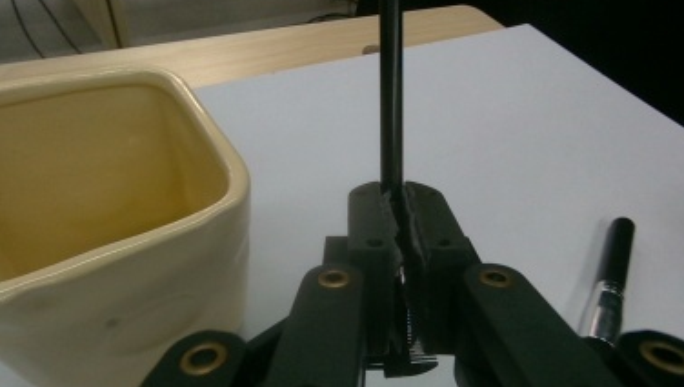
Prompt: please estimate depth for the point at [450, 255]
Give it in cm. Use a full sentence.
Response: Looking through the camera, the point at [450, 255] is about 7.8 centimetres away.

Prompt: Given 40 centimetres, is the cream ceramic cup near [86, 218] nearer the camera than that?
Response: Yes

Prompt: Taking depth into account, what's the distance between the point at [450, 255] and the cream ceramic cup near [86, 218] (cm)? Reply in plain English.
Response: Straight-line distance, the point at [450, 255] to the cream ceramic cup near [86, 218]: 16.9 centimetres.

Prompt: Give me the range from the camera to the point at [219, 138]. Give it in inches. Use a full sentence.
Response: Looking through the camera, the point at [219, 138] is about 5.3 inches away.

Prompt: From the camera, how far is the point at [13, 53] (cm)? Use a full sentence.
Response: The estimated depth of the point at [13, 53] from the camera is 117.0 centimetres.

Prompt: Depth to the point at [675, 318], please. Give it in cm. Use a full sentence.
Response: In camera coordinates, the point at [675, 318] has a depth of 26.1 centimetres.

